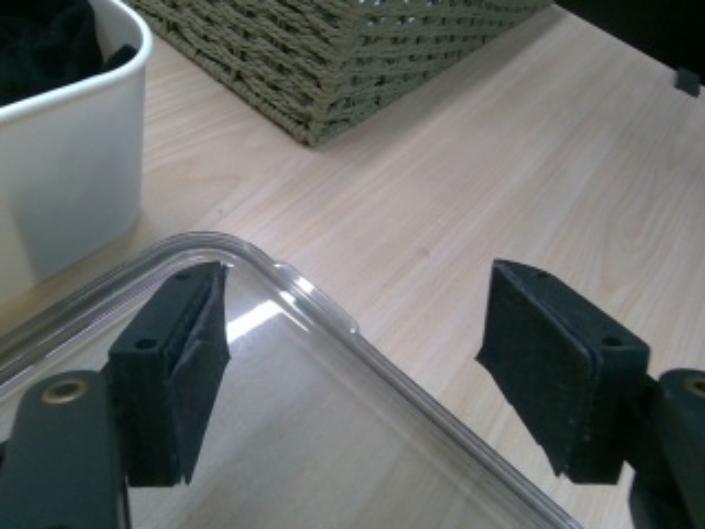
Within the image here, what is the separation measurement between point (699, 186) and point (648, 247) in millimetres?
101

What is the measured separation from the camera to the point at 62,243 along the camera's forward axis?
0.498 feet

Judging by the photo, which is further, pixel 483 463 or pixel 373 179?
pixel 373 179

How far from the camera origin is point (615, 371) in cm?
7.2

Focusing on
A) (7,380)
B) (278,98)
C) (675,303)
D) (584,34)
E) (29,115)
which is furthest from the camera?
(584,34)

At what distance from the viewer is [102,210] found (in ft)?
0.52

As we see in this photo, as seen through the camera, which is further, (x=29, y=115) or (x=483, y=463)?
(x=483, y=463)

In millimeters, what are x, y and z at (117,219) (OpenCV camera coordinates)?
(-87, -17, 170)

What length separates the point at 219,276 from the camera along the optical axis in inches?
3.84

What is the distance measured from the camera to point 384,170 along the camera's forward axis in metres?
0.26

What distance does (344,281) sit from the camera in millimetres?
204

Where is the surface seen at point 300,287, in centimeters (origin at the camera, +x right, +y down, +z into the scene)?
(-2.1, 0.9, 19.2)

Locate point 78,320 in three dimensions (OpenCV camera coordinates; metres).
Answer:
(-0.094, 0.019, 0.155)

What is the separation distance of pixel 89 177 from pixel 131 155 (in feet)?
0.06

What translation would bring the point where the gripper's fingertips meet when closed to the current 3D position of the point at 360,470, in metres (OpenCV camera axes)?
(0.003, 0.060, 0.044)

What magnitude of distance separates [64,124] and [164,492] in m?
0.11

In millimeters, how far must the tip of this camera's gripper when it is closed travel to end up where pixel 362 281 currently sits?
93

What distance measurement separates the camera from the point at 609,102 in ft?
1.25

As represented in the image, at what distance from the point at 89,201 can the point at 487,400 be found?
162mm

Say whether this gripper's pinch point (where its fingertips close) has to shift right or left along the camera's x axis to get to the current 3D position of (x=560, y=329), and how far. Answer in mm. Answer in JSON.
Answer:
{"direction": "right", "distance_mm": 34}

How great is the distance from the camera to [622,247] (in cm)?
27.5

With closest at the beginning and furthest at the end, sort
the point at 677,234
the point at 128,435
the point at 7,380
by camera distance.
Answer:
the point at 128,435, the point at 7,380, the point at 677,234

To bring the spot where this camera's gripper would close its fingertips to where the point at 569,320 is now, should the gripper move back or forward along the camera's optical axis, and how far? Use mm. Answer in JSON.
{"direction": "back", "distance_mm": 33}

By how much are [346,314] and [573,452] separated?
0.12m

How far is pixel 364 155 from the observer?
25.8 cm

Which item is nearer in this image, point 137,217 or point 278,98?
point 137,217

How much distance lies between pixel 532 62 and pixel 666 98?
12.6 cm
